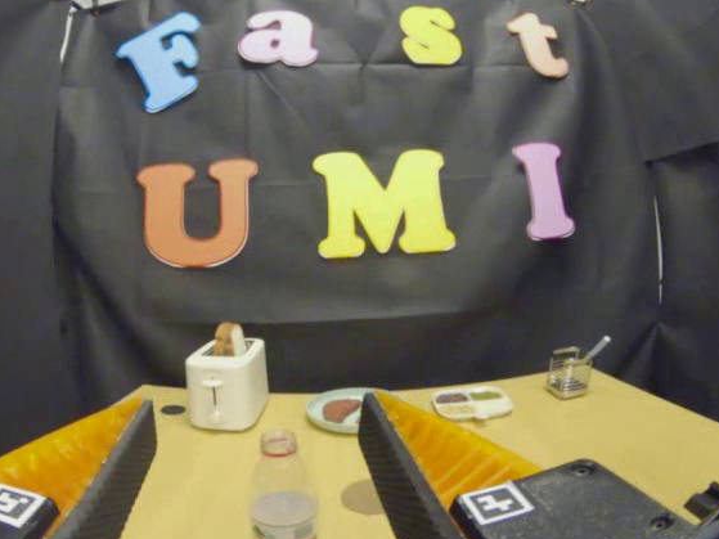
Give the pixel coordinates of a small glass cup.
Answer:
(567, 373)

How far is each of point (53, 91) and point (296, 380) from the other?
1153 mm

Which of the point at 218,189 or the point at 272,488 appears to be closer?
the point at 272,488

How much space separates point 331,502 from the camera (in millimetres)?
496

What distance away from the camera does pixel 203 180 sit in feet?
3.296

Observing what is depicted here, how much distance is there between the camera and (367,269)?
1.053 meters

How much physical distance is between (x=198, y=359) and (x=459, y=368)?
67.7 centimetres

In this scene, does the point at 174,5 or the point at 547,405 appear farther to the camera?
the point at 174,5

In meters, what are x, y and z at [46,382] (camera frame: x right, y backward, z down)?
(-0.781, -0.815, 0.373)

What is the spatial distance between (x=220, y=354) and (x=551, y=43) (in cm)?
148.3

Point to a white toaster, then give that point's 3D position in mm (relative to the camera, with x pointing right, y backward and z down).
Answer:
(227, 382), at (-237, -725, 250)

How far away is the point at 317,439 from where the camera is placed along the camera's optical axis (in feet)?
2.378

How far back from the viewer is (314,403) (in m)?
0.882

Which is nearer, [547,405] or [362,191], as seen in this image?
[547,405]

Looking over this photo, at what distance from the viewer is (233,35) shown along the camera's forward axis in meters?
1.014

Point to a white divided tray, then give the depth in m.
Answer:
[472,401], 0.839 m

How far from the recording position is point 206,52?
3.289ft

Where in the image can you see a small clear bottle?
(283, 507)

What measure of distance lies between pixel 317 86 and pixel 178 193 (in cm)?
51.6

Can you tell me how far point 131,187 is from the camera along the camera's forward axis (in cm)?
97.8

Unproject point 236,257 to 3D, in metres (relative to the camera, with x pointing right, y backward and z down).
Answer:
(-0.309, -1.012, -0.032)

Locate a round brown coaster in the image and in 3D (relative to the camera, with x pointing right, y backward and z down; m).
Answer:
[363,497], at (0.030, -0.511, 0.375)
